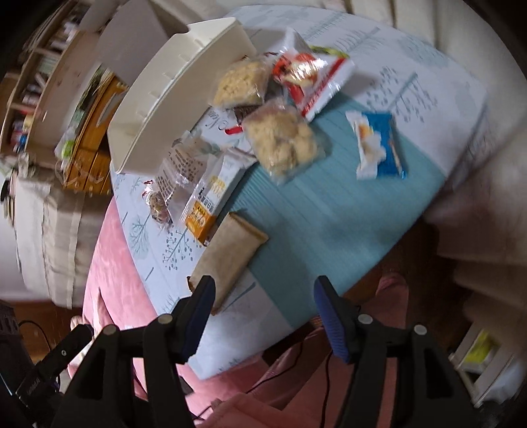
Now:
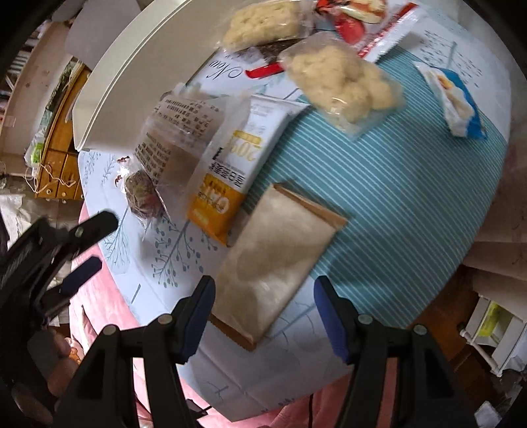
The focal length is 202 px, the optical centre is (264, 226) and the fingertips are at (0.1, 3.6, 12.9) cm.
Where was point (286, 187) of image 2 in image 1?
[238, 214]
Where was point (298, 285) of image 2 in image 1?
[239, 273]
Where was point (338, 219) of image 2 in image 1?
[263, 236]
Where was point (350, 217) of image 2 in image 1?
[272, 235]
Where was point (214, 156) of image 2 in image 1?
[200, 193]
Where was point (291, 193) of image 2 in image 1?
[239, 218]
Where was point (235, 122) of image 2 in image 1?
[213, 171]
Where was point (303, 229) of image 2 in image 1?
[243, 240]
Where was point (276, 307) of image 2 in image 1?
[226, 286]
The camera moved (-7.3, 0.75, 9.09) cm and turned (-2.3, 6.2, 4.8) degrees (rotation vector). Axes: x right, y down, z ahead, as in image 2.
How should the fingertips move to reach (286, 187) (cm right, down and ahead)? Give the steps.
Match in image 1: (238, 214)
Lens distortion: small
With the camera's turn undone = (238, 214) rotated by (2.3, -6.2, -4.8) degrees = (214, 209)
Parallax in x = 214 - 286 = -72 px
Pixels from centre = 214 - 264 = -50 px
Depth = (focal length × move right - pixels from centre × move ahead) / parallax = (202 × (-7.3) - (-50) × 9.09) / (-72) = (-1474.6 - (-454.5)) / (-72) = -1020.1 / (-72) = 14.2 cm
Right of the camera = (x - centre x) × depth / focal length = (286 - 264) × 14.2 / 202 = 1.5 cm
Down from the camera = (y - centre y) × depth / focal length = (187 - 226) × 14.2 / 202 = -2.7 cm
From the fingertips = (right, down, depth) - fingertips = (1.5, -2.7, 14.2) - (0.1, 3.6, 12.9) = (1.4, -6.3, 1.3) cm
Would the fingertips close on that exact spot? no
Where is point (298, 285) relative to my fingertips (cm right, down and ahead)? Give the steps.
Match in image 1: (239, 273)
Lens distortion: small
With the camera's turn undone = (239, 273) rotated by (2.3, -6.2, -4.8) degrees = (221, 268)
Parallax in x = 221 - 298 = -77 px
Pixels from centre = 221 - 264 = -43 px
Depth = (focal length × move right - pixels from centre × move ahead) / parallax = (202 × (-7.3) - (-43) × 9.09) / (-77) = (-1474.6 - (-390.87)) / (-77) = -1083.73 / (-77) = 14.1 cm
Right of the camera ≈ 2.5 cm
Down from the camera ≈ 4.2 cm
From the fingertips = (right, down, depth) - fingertips = (2.5, 4.2, 14.1) - (0.1, 3.6, 12.9) = (2.4, 0.6, 1.2) cm
Would the fingertips close on that exact spot? maybe
